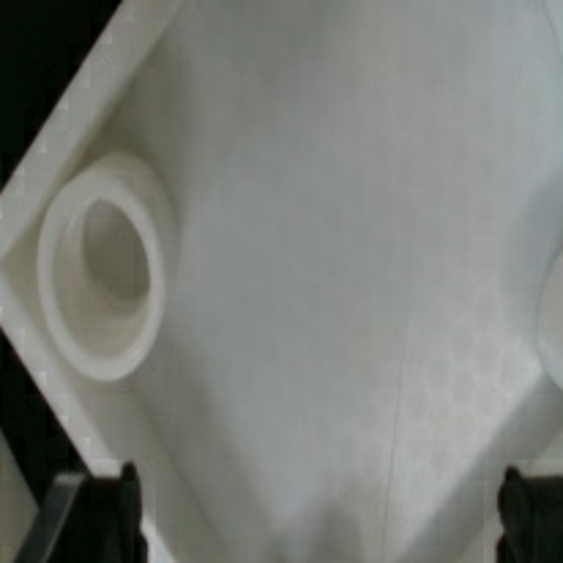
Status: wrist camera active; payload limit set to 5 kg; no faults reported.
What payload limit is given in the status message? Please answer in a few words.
5 kg
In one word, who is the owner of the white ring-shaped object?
Unknown
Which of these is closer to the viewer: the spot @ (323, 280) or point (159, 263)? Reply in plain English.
Between the spot @ (323, 280) and point (159, 263), the one closer to the camera is point (159, 263).
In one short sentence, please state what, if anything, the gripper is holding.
The gripper is not holding anything.
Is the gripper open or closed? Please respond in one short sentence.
The gripper is open.
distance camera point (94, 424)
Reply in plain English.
The z-distance from the camera to point (94, 424) is 129 mm.
